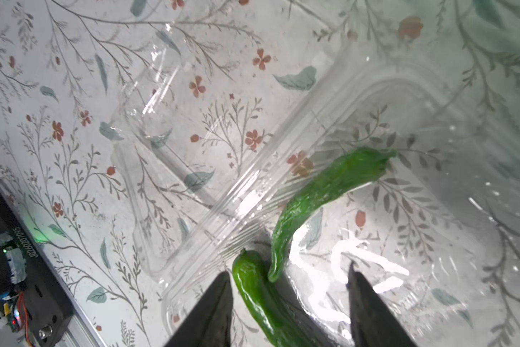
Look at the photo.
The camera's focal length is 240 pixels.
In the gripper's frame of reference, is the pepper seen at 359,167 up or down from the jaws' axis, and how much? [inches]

up: 0.9

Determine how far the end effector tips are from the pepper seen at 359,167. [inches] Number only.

2.4

